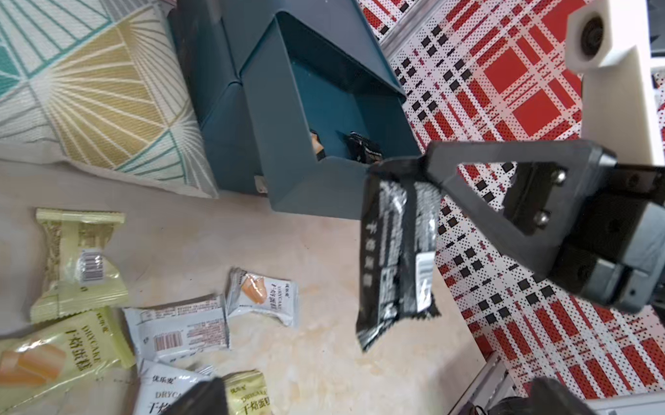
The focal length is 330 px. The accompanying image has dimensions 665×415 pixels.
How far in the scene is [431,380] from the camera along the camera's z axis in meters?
0.502

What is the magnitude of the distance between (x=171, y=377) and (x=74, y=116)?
192mm

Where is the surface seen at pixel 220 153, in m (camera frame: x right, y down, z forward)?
(-0.118, -0.055, 0.377)

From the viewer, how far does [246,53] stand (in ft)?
0.969

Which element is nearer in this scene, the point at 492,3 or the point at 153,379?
the point at 153,379

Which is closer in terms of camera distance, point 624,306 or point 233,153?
point 624,306

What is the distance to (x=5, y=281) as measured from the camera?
0.266m

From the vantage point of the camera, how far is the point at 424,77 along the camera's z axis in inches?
31.91

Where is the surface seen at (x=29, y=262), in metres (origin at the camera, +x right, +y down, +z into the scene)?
(-0.226, 0.039, 0.281)

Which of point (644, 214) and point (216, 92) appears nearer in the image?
point (644, 214)

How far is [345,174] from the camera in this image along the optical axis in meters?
0.239

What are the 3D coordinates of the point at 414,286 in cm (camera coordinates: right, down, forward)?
(4.2, 3.7, 16.0)

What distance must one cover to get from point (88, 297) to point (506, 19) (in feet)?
2.719

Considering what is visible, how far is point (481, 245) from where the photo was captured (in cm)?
71.5

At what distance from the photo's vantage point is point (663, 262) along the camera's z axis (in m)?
0.122

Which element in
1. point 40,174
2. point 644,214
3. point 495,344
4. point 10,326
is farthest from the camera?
point 495,344

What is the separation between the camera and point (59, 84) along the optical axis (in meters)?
0.240

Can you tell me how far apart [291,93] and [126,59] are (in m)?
0.130

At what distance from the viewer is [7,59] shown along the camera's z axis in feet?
0.743

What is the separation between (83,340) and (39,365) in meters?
0.025

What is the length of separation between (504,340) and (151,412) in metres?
0.675

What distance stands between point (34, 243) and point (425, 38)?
0.818 metres

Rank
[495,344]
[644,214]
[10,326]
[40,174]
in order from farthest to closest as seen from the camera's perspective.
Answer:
[495,344], [40,174], [10,326], [644,214]
